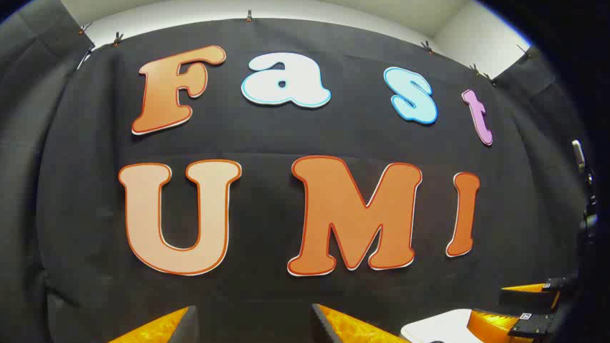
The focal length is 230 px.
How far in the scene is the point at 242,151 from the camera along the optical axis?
18.79 inches

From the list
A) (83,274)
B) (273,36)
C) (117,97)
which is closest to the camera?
(83,274)

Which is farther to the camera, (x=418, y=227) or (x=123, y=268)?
(x=418, y=227)

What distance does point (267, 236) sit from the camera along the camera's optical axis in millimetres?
450

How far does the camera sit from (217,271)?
40.7 centimetres

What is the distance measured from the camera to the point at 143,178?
410mm

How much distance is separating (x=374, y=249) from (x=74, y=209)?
72.1cm

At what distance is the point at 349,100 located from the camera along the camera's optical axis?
57.4 cm

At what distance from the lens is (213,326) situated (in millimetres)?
373

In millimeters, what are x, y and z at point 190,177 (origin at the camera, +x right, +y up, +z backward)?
(-235, -9, -434)

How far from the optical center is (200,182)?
1.435ft

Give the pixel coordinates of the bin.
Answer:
[449,333]

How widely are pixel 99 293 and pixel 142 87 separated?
23.99 inches

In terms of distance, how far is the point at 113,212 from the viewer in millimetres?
377

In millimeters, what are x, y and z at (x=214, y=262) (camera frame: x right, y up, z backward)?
(-181, -213, -409)

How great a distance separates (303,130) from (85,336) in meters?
0.818

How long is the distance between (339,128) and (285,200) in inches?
9.25

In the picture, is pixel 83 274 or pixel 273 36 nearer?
pixel 83 274
